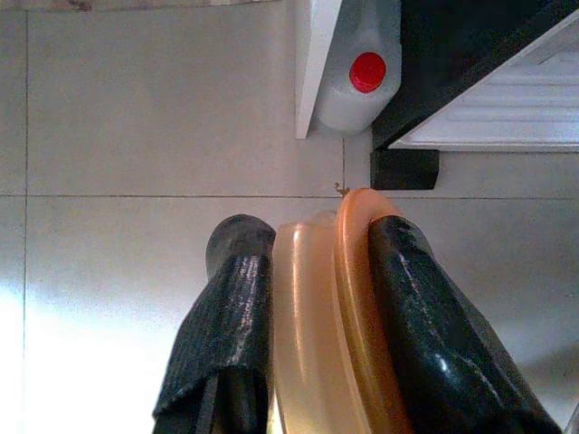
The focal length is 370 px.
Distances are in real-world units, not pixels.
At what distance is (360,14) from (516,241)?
19.45 inches

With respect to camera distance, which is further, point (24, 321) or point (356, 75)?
point (24, 321)

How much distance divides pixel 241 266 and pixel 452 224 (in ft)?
2.156

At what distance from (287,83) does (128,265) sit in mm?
433

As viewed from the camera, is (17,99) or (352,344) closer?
(352,344)

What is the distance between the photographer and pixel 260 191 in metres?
0.654

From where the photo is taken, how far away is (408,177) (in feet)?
2.045

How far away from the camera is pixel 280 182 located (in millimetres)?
654

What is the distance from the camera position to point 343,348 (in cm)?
7.0

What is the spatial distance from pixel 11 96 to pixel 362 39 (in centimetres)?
63.2

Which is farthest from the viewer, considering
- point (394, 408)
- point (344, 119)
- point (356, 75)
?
point (344, 119)

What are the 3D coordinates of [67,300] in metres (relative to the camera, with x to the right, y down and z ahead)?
(-0.400, 0.152, 0.648)

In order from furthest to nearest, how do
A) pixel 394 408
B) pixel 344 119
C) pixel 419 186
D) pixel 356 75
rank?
pixel 419 186 > pixel 344 119 > pixel 356 75 > pixel 394 408

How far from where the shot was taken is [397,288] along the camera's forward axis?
0.069 meters

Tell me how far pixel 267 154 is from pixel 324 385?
1.994 feet

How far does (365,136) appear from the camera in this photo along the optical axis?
651 millimetres

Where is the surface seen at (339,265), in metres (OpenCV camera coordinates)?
(0.010, 0.011, 0.078)

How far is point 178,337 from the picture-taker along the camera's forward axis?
6.6 centimetres

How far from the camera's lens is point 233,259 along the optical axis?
77mm

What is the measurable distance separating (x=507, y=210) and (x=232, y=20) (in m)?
0.609

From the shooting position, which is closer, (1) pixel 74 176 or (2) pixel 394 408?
(2) pixel 394 408

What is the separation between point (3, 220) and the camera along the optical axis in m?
0.648

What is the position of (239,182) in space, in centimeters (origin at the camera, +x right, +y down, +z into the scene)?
(-9.3, -6.0, 65.5)
